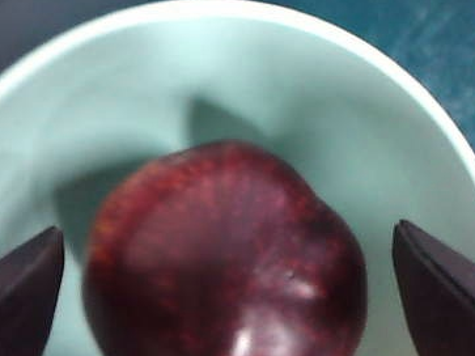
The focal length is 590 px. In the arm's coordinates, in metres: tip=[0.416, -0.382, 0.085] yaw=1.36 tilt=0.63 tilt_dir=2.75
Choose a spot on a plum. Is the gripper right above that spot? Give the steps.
Plum: pixel (224, 278)
Where the gripper would land: (235, 240)
Gap right in the image ≈ -0.004 m
Gap up in the image ≈ -0.007 m
Image right, in the arm's axes = (cos(yaw), sin(yaw)) = (cos(1.36), sin(1.36)) = (0.209, 0.978)
Image up, in the arm's axes = (-sin(yaw), cos(yaw)) = (-0.978, 0.209)
Move = gap right × image right + gap up × image up = -0.004 × (0.209, 0.978) + (-0.007) × (-0.978, 0.209) = (0.006, -0.005) m
New position = tip + move = (0.416, -0.382) + (0.006, -0.005) = (0.422, -0.387) m
Distance to move = √(0.006² + (-0.005)²) = 0.008 m
Lined up (within 0.02 m)? 0.008 < 0.02, so yes
